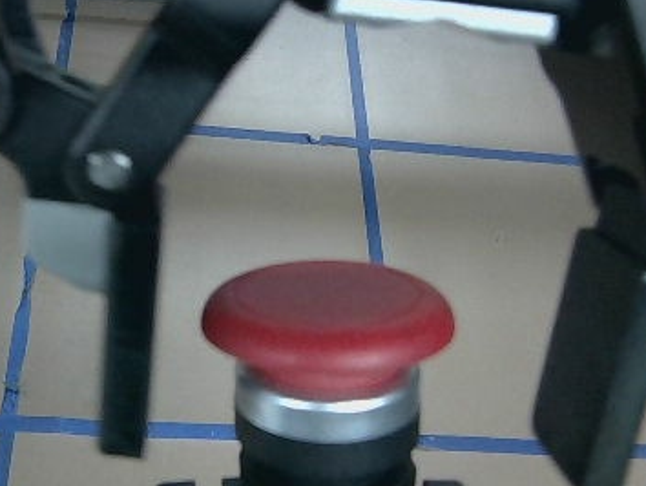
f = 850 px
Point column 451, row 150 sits 68.9 cm from the camera.
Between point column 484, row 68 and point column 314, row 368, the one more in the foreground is point column 314, row 368.
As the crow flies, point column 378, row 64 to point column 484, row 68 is 9.5 cm.
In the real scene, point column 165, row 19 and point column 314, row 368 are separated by 5.6 cm, point to point.
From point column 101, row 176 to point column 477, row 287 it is 52.5 cm.
